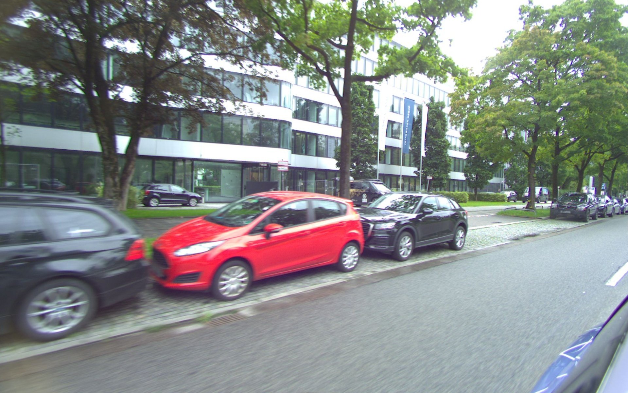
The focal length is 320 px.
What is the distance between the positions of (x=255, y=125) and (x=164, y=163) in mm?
8093

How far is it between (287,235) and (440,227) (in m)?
4.74

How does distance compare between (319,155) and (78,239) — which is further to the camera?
(319,155)

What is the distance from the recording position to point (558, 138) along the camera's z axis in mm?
25184

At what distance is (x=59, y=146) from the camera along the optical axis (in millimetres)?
19536

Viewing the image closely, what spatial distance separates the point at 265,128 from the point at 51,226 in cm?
2834

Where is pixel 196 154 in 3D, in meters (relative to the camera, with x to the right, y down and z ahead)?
(-8.29, -2.67, 23.77)

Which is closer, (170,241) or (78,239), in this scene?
(78,239)

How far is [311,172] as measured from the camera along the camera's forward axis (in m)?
33.3

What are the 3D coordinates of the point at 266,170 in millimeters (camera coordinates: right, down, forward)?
(-4316, -2110, 32177)

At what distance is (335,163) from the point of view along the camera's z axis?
30.0 meters

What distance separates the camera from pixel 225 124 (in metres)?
28.4

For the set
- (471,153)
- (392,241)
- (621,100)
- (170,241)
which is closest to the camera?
(170,241)

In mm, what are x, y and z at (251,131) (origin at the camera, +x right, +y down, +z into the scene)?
(-5494, -5487, 30464)

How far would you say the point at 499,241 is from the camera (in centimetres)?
1068

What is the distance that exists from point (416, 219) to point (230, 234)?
4.68m

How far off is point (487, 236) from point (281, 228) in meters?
9.16

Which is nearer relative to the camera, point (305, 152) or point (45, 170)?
point (45, 170)

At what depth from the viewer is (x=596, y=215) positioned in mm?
21265

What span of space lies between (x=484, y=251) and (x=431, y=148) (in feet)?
111

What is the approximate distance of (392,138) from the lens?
1598 inches

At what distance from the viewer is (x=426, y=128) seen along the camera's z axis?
38.6m

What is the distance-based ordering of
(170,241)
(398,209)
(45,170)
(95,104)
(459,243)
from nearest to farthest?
(170,241) < (398,209) < (459,243) < (95,104) < (45,170)
